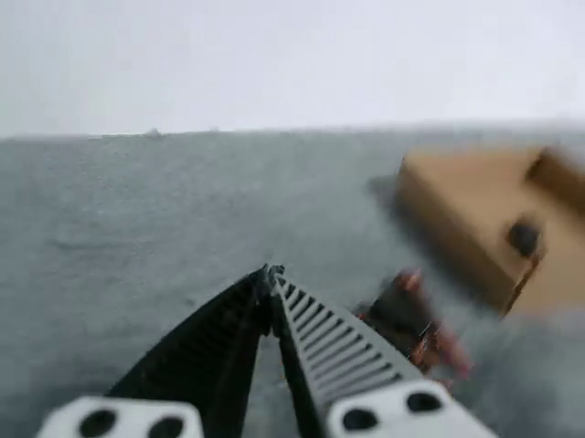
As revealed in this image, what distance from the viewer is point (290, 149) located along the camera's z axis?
0.438 metres

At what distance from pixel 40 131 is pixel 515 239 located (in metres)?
0.441

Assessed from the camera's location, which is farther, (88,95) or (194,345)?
(88,95)

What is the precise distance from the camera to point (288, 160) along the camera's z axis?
41.9cm

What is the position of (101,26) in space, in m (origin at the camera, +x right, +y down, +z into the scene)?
(-0.167, -0.169, 0.360)

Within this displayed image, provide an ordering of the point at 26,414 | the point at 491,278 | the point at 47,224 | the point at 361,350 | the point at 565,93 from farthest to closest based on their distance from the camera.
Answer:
the point at 565,93 > the point at 47,224 > the point at 491,278 > the point at 26,414 > the point at 361,350

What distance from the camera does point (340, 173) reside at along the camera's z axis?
1.337 feet

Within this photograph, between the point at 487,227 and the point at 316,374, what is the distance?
1.020 ft

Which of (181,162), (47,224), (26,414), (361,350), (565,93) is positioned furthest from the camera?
(565,93)

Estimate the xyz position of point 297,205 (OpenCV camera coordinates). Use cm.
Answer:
(0.4, -1.3, 35.4)

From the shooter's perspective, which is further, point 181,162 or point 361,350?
point 181,162

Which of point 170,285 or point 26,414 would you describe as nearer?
point 26,414

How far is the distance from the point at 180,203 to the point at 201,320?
0.247 meters

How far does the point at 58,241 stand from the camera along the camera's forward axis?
11.37 inches

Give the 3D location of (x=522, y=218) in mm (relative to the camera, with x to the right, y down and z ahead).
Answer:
(199, -2, 360)

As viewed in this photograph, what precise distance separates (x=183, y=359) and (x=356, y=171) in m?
0.344

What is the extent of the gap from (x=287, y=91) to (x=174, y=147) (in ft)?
0.423

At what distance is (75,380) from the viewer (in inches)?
8.28

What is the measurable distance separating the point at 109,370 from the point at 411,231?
0.240m

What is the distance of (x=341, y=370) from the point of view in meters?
0.086

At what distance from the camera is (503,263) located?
0.253 meters

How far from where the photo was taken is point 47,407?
0.199 meters

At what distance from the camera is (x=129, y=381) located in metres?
0.083
